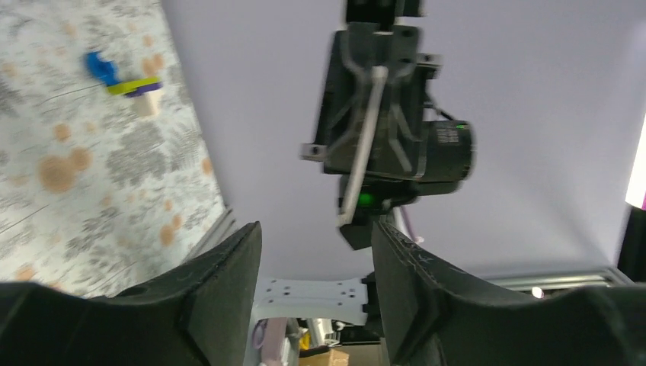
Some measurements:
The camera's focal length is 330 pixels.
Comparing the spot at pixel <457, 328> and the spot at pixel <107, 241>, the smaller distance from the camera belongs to the spot at pixel <457, 328>.
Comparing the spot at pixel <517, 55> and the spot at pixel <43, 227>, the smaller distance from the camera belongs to the spot at pixel <43, 227>.
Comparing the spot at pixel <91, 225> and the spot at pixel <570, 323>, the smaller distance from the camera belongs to the spot at pixel <570, 323>.
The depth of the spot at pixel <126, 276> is 48 cm.
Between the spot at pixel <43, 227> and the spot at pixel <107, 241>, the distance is 9 cm.
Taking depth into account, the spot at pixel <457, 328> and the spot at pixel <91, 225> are 50 cm apart.
